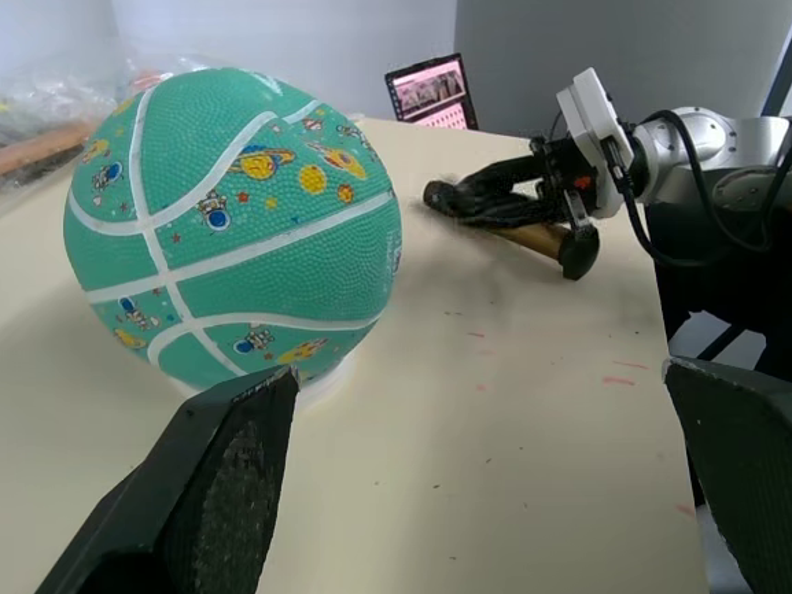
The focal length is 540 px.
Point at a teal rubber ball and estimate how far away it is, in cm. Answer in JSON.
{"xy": [232, 229], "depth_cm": 21.8}
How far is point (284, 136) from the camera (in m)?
0.235
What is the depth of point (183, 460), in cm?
6.4
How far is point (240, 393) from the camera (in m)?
0.078
